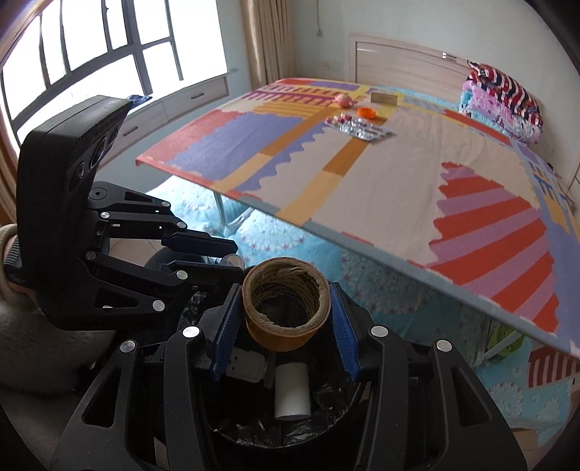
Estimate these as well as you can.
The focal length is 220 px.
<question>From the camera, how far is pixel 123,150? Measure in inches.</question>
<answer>around 40.0 inches</answer>
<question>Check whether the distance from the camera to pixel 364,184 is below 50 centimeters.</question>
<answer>yes</answer>
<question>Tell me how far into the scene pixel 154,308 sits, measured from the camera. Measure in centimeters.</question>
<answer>around 9.7 centimeters</answer>
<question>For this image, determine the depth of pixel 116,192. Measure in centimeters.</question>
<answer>around 13.7 centimeters</answer>
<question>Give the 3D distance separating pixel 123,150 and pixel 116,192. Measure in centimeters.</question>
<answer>around 134.6 centimeters</answer>
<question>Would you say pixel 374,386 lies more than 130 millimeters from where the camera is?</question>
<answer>no</answer>
